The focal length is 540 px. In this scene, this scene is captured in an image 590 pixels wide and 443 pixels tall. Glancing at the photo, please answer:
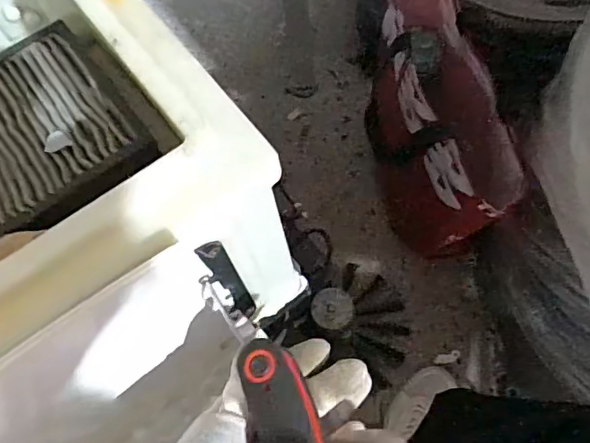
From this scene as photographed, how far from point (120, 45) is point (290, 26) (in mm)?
792

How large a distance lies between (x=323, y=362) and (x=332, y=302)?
17.58 inches

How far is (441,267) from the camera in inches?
33.80

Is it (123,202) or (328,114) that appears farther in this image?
(328,114)

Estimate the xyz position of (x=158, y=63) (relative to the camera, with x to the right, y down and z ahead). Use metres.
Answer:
(-0.080, -0.093, 0.326)

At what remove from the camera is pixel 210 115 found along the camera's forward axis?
0.307 meters

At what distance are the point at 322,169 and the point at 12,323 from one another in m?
0.803

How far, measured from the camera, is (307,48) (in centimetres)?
105.6

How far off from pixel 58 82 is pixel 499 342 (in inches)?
26.73

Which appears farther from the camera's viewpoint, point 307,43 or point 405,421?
point 307,43

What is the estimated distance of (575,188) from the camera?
538 mm

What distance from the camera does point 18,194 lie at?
497 mm

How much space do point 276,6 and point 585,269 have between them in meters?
0.812

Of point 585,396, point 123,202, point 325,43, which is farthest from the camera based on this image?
point 325,43

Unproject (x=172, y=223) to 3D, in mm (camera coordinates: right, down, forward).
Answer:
(-64, 1, 292)

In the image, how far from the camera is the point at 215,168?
30.0 cm

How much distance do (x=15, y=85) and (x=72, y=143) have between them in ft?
0.317

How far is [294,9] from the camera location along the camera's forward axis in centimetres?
106.0

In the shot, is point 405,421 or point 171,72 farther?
point 405,421

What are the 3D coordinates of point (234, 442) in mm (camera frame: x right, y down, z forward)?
(-29, 109, 272)

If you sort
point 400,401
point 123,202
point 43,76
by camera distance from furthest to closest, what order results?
point 400,401 > point 43,76 > point 123,202

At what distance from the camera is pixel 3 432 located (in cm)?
30.2

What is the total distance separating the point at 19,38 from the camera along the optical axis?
579mm
